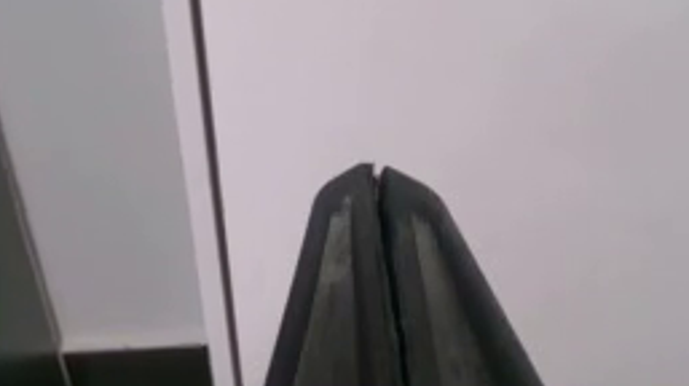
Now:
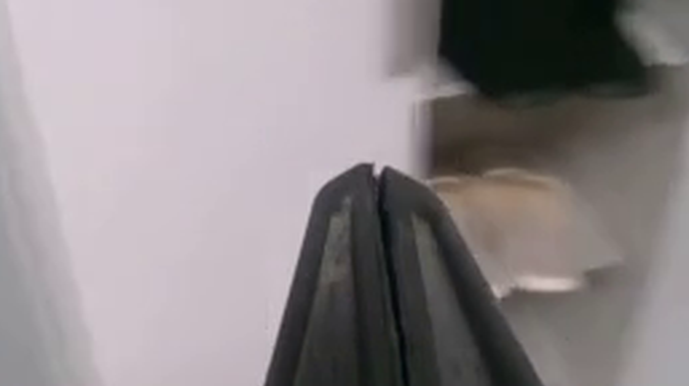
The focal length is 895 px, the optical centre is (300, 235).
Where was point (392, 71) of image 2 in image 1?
out of view
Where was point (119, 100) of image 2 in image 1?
out of view
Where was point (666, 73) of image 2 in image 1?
out of view
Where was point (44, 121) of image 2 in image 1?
out of view
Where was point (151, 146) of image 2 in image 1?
out of view
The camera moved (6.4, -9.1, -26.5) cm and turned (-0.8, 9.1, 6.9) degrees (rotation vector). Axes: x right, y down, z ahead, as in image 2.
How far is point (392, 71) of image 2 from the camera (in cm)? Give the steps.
In image 1: out of view, so can't triangulate
Depth by eye ≈ 50.3 cm
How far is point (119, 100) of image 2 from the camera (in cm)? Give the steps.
In image 1: out of view, so can't triangulate
Depth by eye ≈ 47.5 cm
